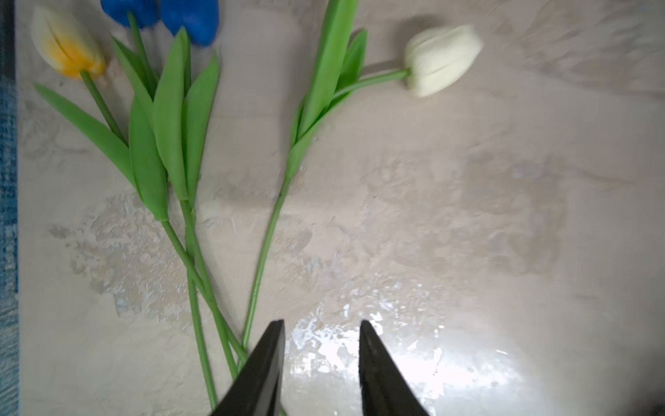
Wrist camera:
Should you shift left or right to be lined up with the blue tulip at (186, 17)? left
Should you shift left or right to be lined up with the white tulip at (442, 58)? right
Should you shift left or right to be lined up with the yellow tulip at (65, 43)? left
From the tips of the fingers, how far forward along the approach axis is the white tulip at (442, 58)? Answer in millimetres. Something like 101 millimetres.
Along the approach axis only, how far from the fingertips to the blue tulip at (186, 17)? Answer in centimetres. About 12.7 centimetres, forward only.
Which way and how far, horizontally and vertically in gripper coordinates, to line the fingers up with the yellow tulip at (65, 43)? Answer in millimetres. It's 171 millimetres to the left and 107 millimetres up in the gripper's frame.
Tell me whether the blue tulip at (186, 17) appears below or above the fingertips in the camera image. The blue tulip at (186, 17) appears above the fingertips in the camera image.
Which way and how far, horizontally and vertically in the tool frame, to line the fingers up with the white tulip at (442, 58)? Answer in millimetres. In the gripper's own frame, pointing the fingers straight at the white tulip at (442, 58) calls for a shift of 78 millimetres to the right and 97 millimetres up.
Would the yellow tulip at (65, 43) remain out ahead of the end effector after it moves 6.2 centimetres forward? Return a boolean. true
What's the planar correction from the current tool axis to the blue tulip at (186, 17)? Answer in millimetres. To center the blue tulip at (186, 17) on the tool axis, the gripper moves 85 millimetres to the left and 120 millimetres up.
